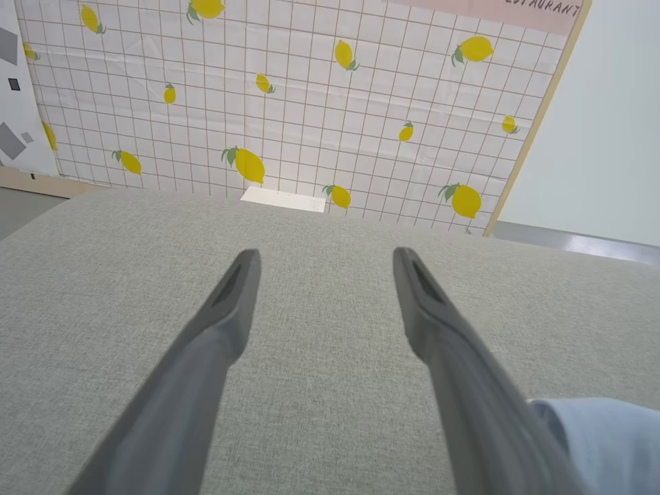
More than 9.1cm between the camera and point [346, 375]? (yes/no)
Yes
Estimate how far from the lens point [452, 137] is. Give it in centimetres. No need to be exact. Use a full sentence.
From the viewpoint of this photo, point [452, 137] is 81cm away.
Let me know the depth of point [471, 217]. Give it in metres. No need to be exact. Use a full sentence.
In this image, the depth of point [471, 217] is roughly 0.92m.
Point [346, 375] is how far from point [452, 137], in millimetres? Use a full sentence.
Between point [452, 137] and point [346, 375], the distance is 744mm.
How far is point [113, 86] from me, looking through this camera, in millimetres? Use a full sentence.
The distance between the lens and point [113, 86] is 773mm.
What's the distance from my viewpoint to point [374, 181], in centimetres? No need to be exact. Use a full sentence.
In this image, the depth of point [374, 181] is roughly 88cm.
